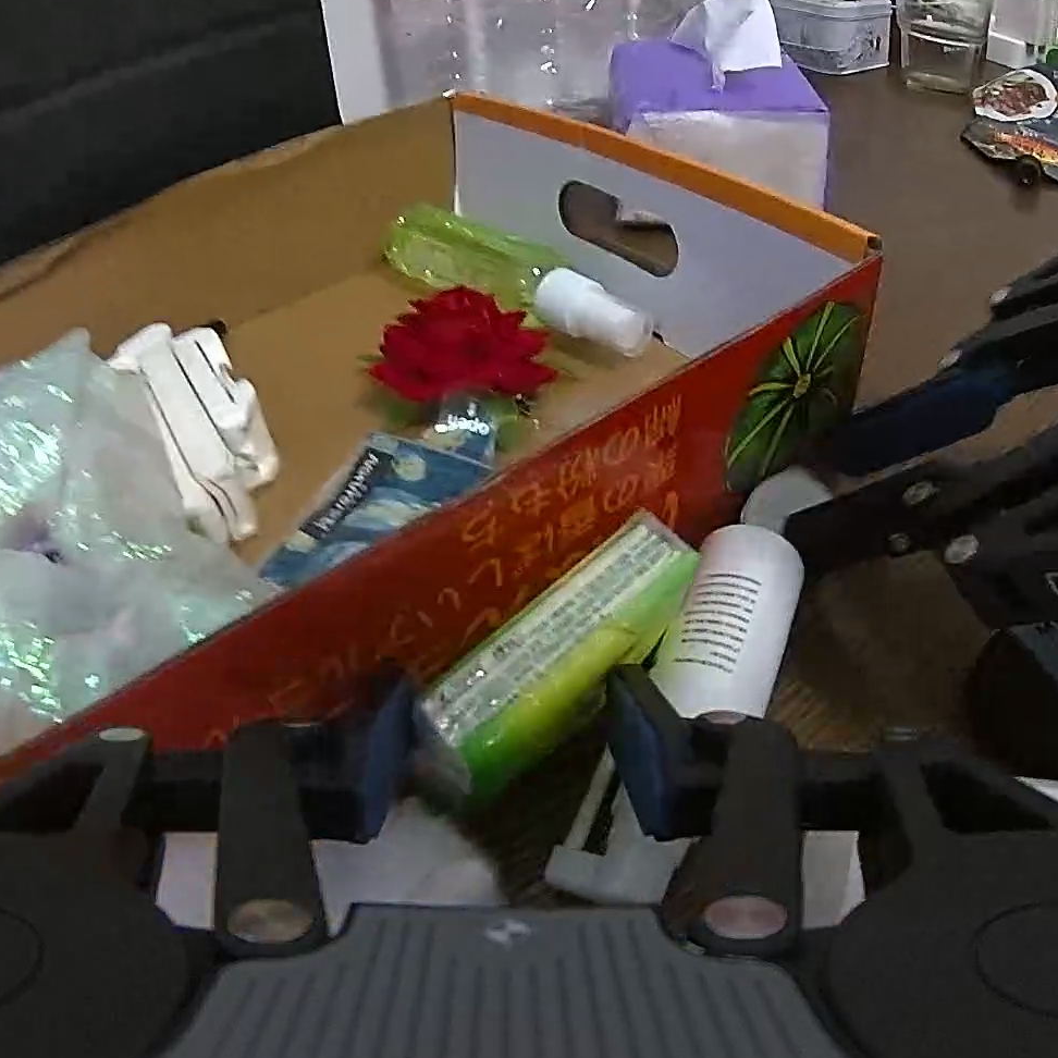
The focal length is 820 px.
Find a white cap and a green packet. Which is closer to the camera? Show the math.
White cap: at (570, 302), depth ≈ 27.7 cm
Green packet: at (528, 685), depth ≈ 14.1 cm
Depths: 14.1 < 27.7
Closer to the camera: green packet
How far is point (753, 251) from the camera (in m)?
0.238
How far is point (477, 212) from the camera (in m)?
0.359
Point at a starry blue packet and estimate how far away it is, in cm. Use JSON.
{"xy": [395, 479], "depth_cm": 22.9}
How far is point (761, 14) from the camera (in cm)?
30.8
